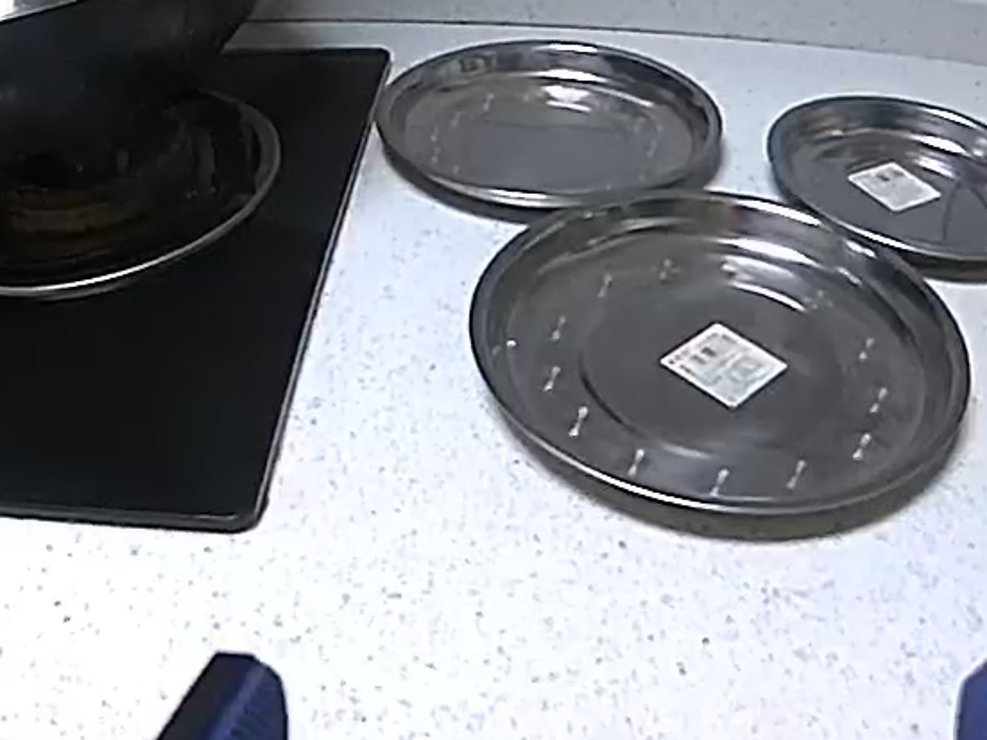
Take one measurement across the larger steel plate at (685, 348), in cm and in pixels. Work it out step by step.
True size ≈ 20.7 cm
Edge pixels: (471, 310), (966, 400)
Size in the image = √((966 − 471)² + (400 − 310)²) = 503 px
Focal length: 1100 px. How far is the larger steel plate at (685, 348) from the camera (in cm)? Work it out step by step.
Distance from the camera = focal length × true size / size in the image = 1100 × 20.7 / 503 = 45.3 cm
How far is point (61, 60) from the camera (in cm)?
37.2
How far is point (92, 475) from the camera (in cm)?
37.4
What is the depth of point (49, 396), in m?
0.405
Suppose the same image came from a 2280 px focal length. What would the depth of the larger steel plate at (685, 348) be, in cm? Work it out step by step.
Distance from the camera = focal length × true size / size in the image = 2280 × 20.7 / 503 = 93.8 cm
